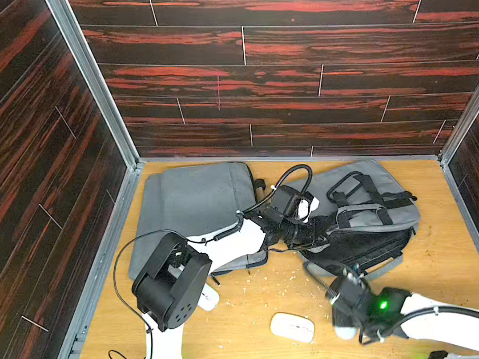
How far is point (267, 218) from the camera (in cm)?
74.3
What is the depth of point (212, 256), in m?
0.530
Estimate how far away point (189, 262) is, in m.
0.498
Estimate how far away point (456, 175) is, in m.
1.238
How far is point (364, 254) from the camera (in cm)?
95.6
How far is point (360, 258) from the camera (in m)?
0.944
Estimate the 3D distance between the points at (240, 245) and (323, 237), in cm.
32.6
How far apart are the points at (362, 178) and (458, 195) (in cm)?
39.7
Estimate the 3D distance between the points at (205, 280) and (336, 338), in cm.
47.1
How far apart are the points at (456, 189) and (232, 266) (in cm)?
85.8
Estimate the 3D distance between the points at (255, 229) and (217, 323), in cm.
34.4
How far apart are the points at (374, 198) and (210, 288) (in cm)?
54.4
